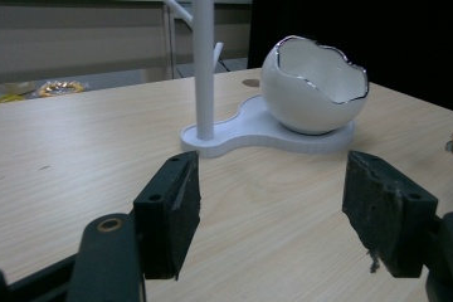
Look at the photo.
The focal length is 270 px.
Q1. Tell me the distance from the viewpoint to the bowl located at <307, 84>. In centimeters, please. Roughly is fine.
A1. about 29 centimeters

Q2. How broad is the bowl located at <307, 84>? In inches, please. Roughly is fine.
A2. about 5 inches

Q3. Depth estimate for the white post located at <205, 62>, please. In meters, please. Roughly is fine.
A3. about 0.27 meters

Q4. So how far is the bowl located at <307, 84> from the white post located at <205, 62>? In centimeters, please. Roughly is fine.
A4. about 11 centimeters

